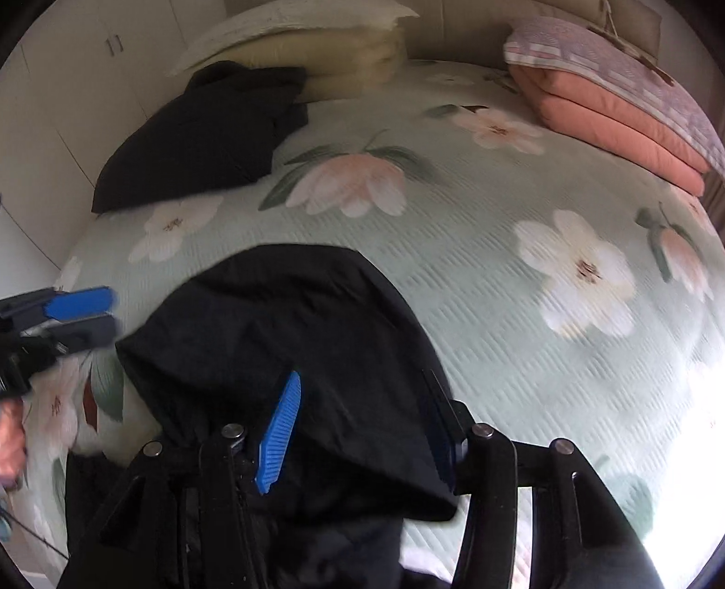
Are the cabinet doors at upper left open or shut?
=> shut
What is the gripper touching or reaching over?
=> black fabric
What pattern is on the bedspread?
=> floral
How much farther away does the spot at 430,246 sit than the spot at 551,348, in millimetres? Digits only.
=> 81
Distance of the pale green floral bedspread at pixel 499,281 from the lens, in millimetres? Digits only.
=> 298
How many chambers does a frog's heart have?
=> three
